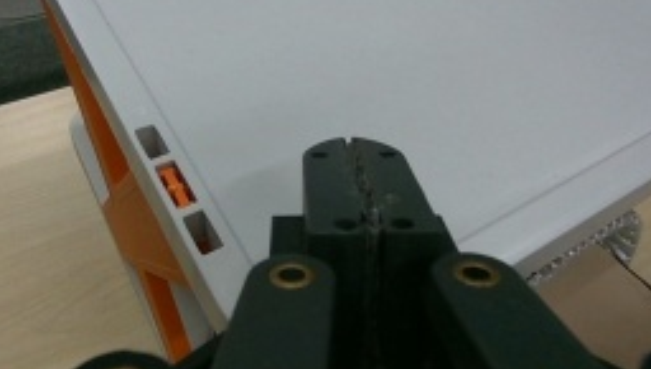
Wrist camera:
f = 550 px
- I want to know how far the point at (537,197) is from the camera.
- 0.10m.
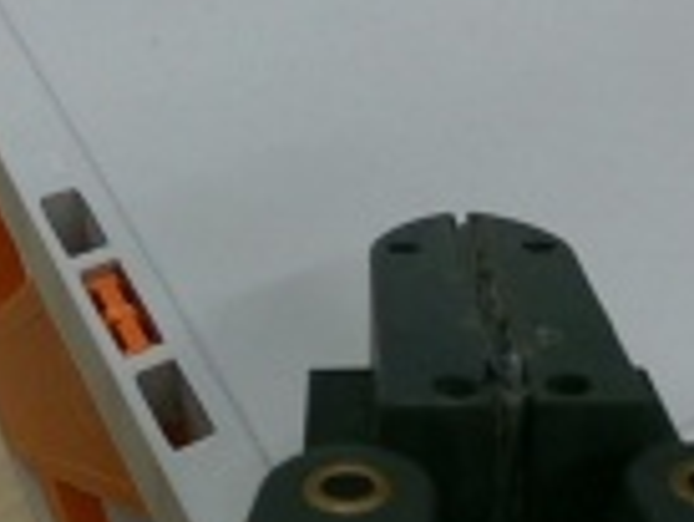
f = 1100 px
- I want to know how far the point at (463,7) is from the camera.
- 0.16m.
